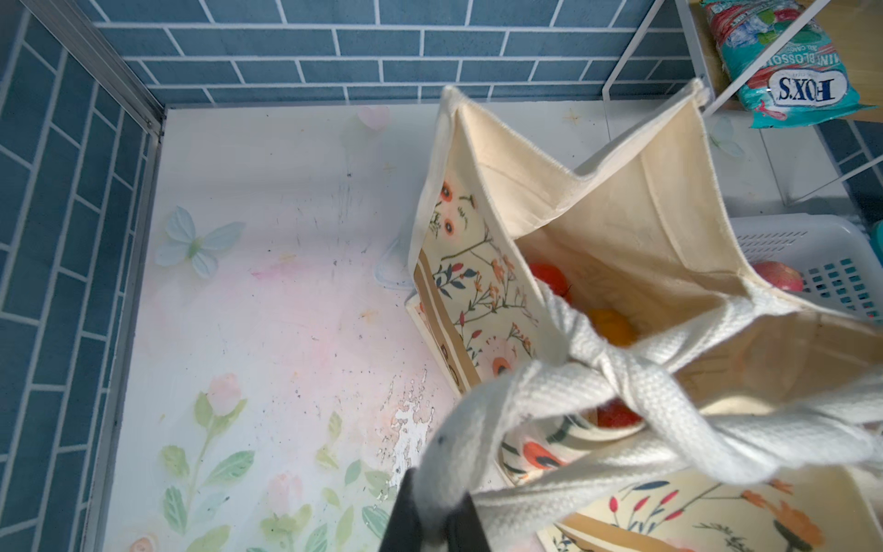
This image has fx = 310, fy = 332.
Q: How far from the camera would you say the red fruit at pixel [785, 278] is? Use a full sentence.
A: The depth at the red fruit at pixel [785, 278] is 39.9 cm.
